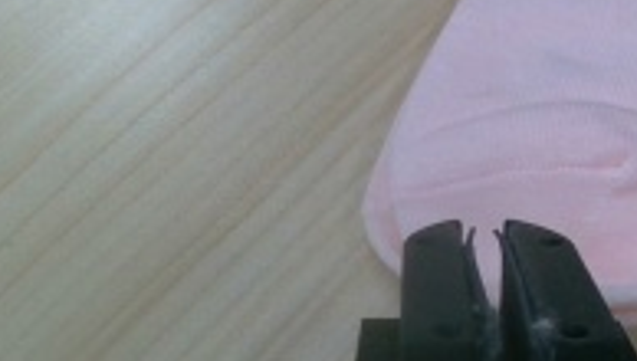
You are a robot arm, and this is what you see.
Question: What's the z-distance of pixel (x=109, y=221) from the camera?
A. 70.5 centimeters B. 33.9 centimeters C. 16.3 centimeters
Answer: C.

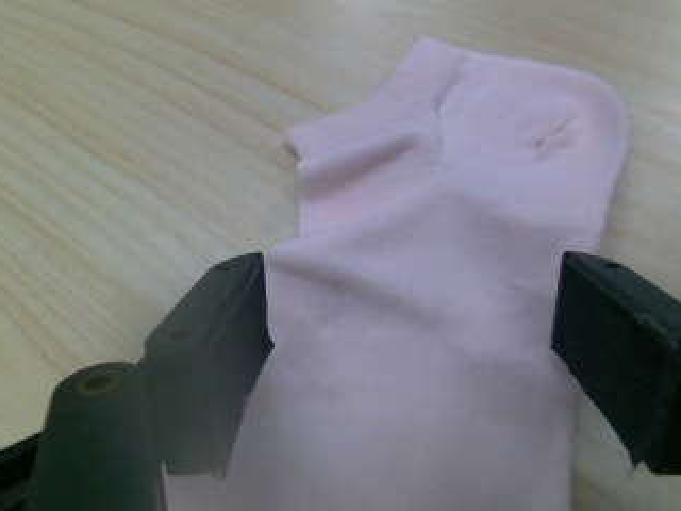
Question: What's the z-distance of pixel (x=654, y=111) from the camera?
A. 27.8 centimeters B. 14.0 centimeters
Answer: B.

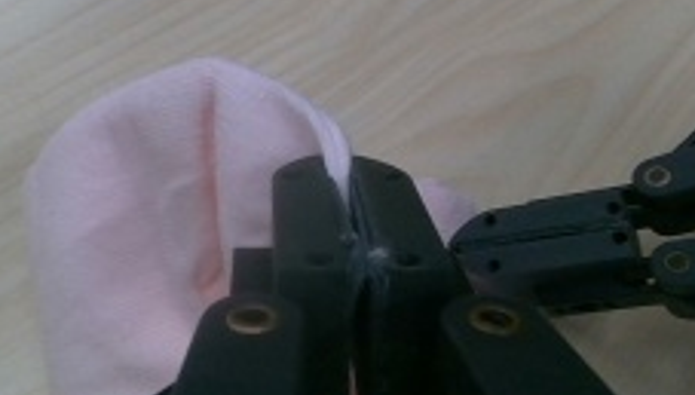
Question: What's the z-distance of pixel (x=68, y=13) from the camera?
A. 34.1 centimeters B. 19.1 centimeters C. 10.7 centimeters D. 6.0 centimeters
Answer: B.

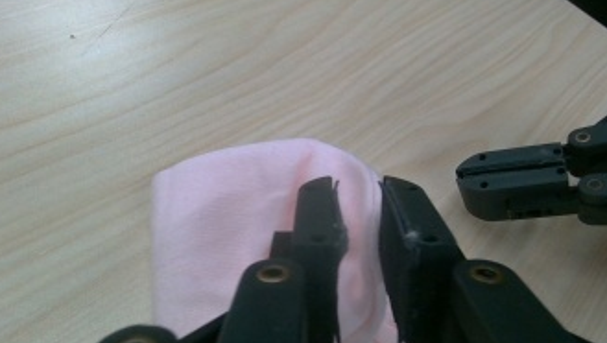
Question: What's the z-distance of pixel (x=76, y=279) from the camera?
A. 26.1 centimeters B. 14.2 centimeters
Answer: B.

